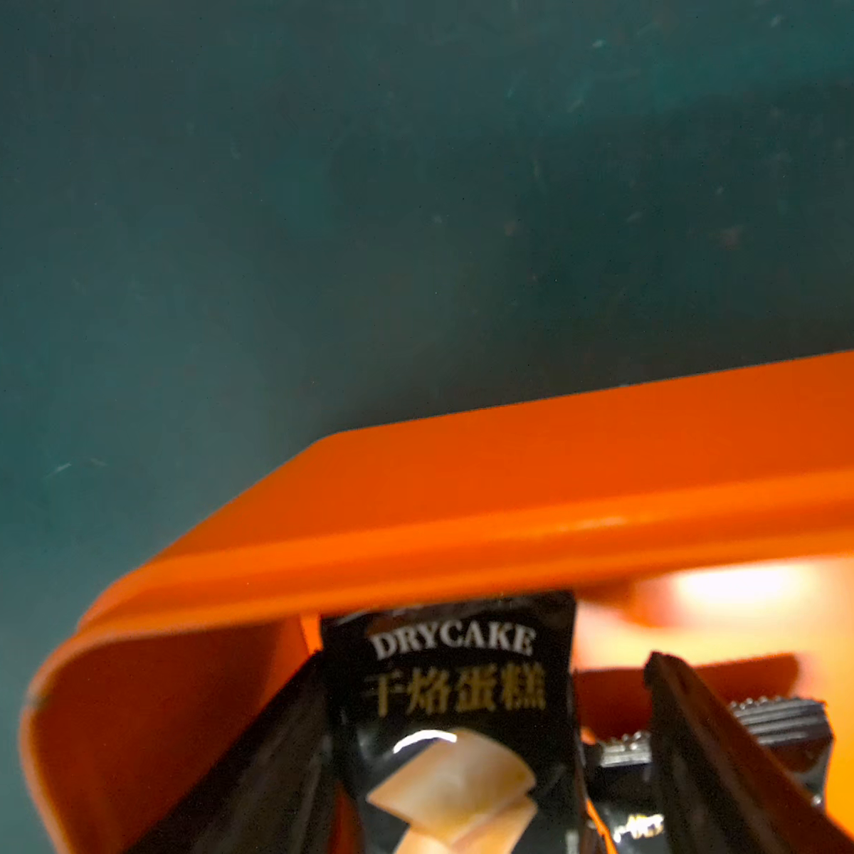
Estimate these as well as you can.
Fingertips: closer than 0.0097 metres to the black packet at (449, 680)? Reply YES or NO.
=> NO
